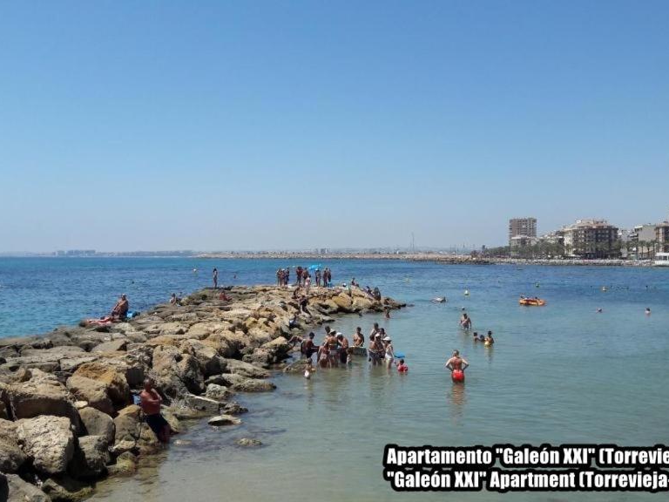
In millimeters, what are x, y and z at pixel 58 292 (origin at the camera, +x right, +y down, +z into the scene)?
(-28626, 4322, 63478)

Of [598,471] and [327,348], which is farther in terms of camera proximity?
[327,348]

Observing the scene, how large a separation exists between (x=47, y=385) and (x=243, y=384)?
676 centimetres

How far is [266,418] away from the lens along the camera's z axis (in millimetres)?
14928

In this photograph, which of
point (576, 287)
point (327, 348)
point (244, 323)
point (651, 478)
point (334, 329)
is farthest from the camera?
point (576, 287)

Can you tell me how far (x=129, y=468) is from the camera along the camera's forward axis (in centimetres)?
1137

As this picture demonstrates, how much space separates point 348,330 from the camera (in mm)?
32209

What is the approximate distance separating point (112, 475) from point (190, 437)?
8.23 ft

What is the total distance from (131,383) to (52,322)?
24.2 m

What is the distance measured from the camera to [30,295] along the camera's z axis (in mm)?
58990

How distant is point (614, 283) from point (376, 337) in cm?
6440

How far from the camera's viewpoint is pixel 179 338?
20766 millimetres

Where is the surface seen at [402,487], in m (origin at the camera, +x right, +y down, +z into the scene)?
(1.19, 4.17, 10.64)

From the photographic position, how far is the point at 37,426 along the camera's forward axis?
10.7m

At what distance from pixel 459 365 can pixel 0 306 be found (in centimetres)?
4097

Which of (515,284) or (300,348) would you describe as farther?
(515,284)

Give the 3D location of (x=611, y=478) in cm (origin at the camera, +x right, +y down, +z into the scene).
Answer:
(501, 413, 1088)

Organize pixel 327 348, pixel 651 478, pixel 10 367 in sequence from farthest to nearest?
pixel 327 348 > pixel 10 367 > pixel 651 478

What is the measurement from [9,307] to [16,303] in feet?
11.1

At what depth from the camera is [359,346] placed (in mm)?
24157

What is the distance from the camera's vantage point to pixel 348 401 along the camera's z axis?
16.7 metres

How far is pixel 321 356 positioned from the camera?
21.6 m

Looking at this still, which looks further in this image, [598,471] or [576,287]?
[576,287]
